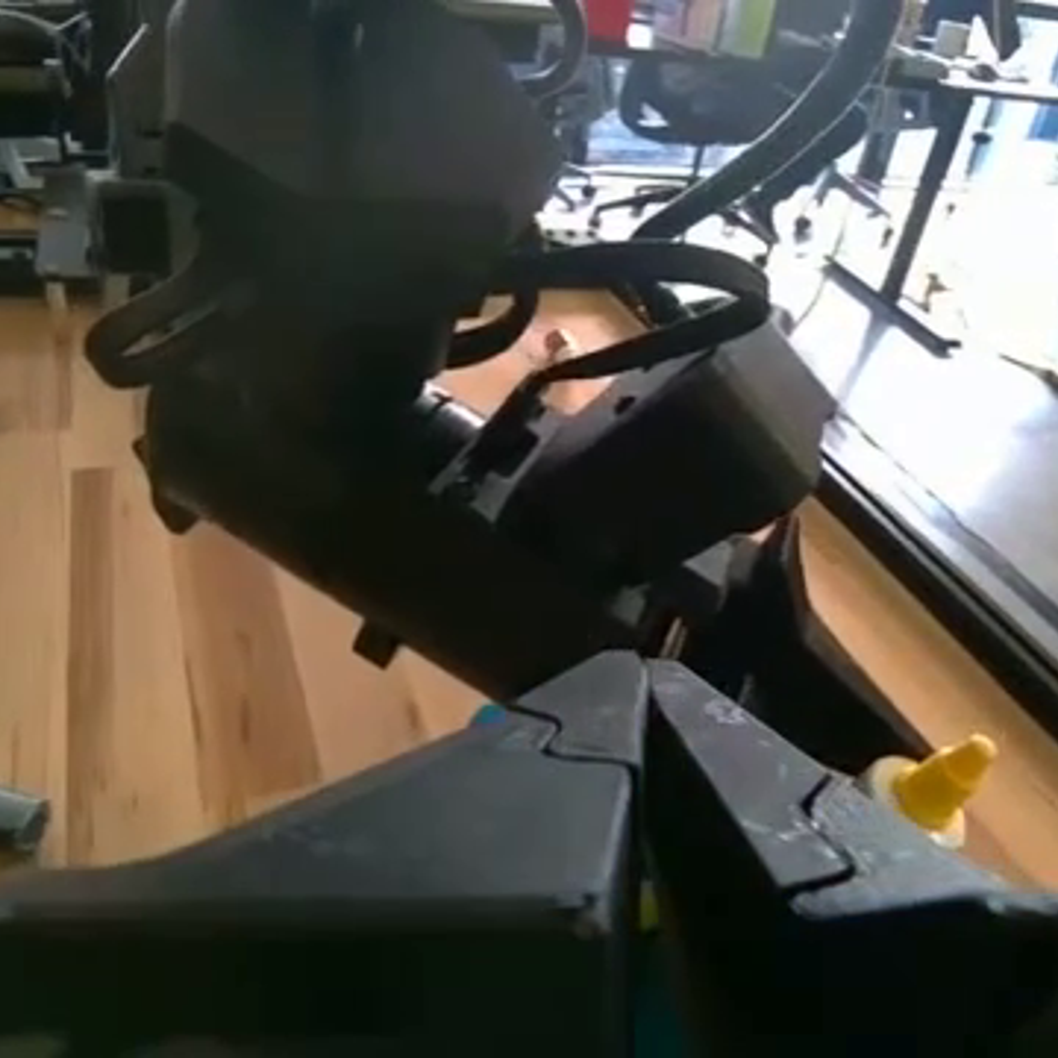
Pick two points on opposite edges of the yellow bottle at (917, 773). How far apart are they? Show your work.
Real size ≈ 2.6 cm
Endpoints: (878, 759), (972, 794)
Size in the image = sqrt((972 - 878)^2 + (794 - 759)^2) = 100 px
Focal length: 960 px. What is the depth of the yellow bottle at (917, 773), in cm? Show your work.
Depth = focal length * real size / size in the image = 960 * 2.6 / 100 = 25.0 cm
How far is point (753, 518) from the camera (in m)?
0.199
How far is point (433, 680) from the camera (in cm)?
41.7
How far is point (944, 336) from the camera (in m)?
3.205
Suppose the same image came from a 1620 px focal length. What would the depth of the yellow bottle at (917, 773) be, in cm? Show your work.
Depth = focal length * real size / size in the image = 1620 * 2.6 / 100 = 42.1 cm
